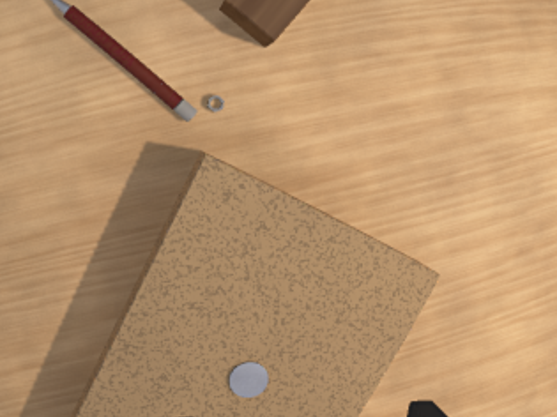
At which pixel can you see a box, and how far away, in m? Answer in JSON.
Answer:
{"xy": [220, 317], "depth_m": 0.349}

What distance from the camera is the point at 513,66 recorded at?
1.325ft

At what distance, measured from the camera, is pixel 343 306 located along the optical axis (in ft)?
1.192

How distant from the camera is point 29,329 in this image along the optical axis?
365mm

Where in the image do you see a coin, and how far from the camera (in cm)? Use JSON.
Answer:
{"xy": [248, 379], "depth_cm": 35.7}

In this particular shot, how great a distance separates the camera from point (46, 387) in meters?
0.374

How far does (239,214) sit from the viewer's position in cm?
34.1

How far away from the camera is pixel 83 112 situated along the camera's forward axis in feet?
1.153

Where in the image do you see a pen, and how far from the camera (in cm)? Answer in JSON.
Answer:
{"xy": [124, 59], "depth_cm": 34.2}

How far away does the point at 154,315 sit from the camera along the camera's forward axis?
341 millimetres
